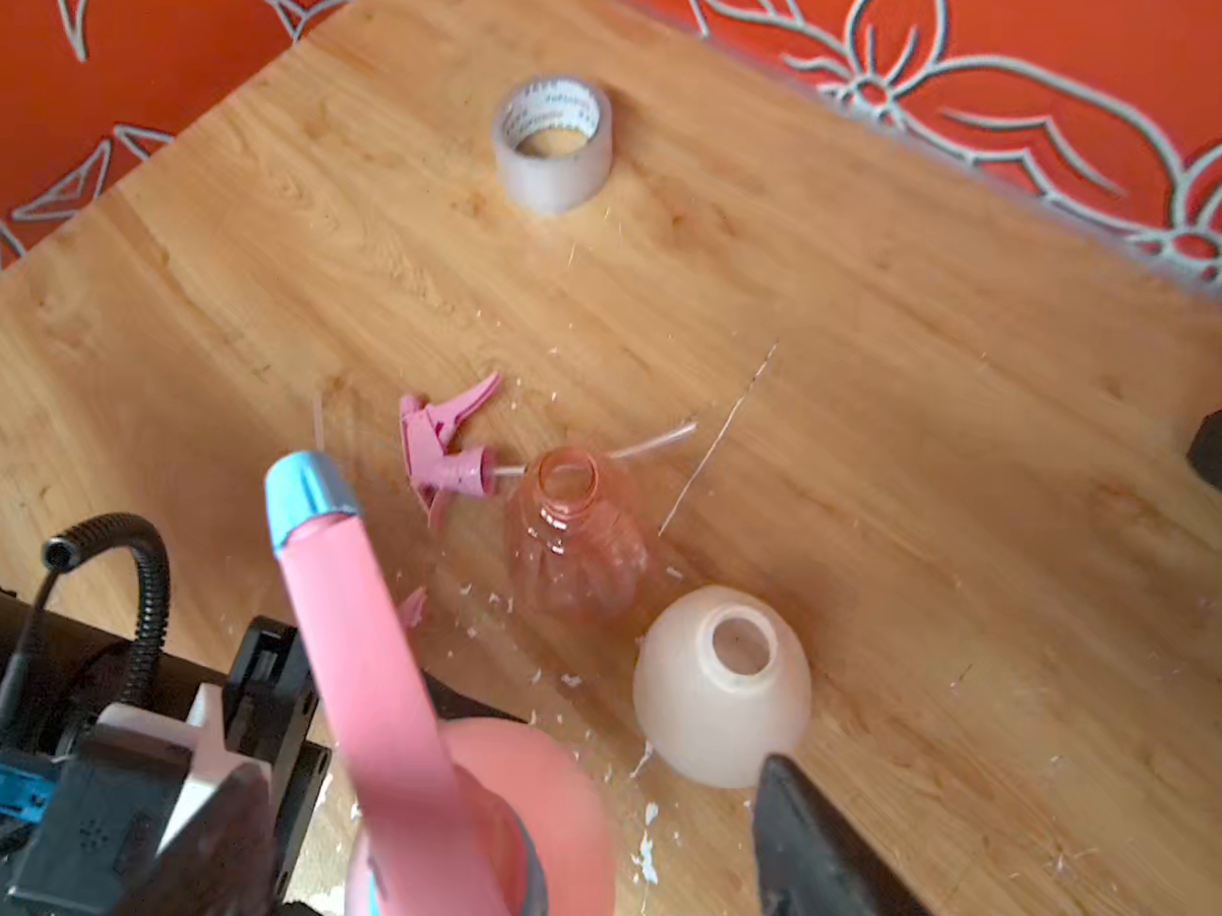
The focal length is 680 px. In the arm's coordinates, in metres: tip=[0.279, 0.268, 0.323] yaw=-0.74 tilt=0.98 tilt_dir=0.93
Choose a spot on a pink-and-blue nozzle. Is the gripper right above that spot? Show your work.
Pink-and-blue nozzle: pixel (374, 677)
Spot straight below the gripper: (598, 809)
Offset right in the picture: about -0.023 m
Offset up in the picture: about 0.014 m
Picture right, in the arm's axes = (cos(yaw), sin(yaw)) = (cos(-0.74), sin(-0.74)) = (0.738, -0.674)
Picture up, in the arm's axes = (-sin(yaw), cos(yaw)) = (0.674, 0.738)
Move = offset right * picture right + offset up * picture up = -0.023 * (0.738, -0.674) + 0.014 * (0.674, 0.738) = (-0.008, 0.026) m
Goal = tip + move = (0.279, 0.268) + (-0.008, 0.026) = (0.271, 0.294) m
Length of the move = sqrt((-0.008)^2 + 0.026^2) = 0.027 m
Lined up (within 0.02 m)? 0.027 >= 0.02, so no
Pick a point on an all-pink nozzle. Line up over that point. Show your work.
All-pink nozzle: pixel (442, 450)
Spot straight below the gripper: (598, 809)
Offset right in the picture: about -0.093 m
Offset up in the picture: about 0.191 m
Picture right, in the arm's axes = (cos(yaw), sin(yaw)) = (cos(-0.74), sin(-0.74)) = (0.738, -0.674)
Picture up, in the arm's axes = (-sin(yaw), cos(yaw)) = (0.674, 0.738)
Move = offset right * picture right + offset up * picture up = -0.093 * (0.738, -0.674) + 0.191 * (0.674, 0.738) = (0.060, 0.204) m
Goal = tip + move = (0.279, 0.268) + (0.060, 0.204) = (0.339, 0.472) m
Length of the move = sqrt(0.060^2 + 0.204^2) = 0.213 m
Lined up to begin with (within 0.02 m)? 0.213 >= 0.02, so no
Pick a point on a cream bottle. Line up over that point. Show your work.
Cream bottle: pixel (722, 684)
Spot straight below the gripper: (598, 809)
Offset right in the picture: about 0.052 m
Offset up in the picture: about 0.038 m
Picture right, in the arm's axes = (cos(yaw), sin(yaw)) = (cos(-0.74), sin(-0.74)) = (0.738, -0.674)
Picture up, in the arm's axes = (-sin(yaw), cos(yaw)) = (0.674, 0.738)
Move = offset right * picture right + offset up * picture up = 0.052 * (0.738, -0.674) + 0.038 * (0.674, 0.738) = (0.064, -0.007) m
Goal = tip + move = (0.279, 0.268) + (0.064, -0.007) = (0.343, 0.261) m
Length of the move = sqrt(0.064^2 + (-0.007)^2) = 0.064 m
Lined up to begin with (within 0.02 m)? 0.064 >= 0.02, so no
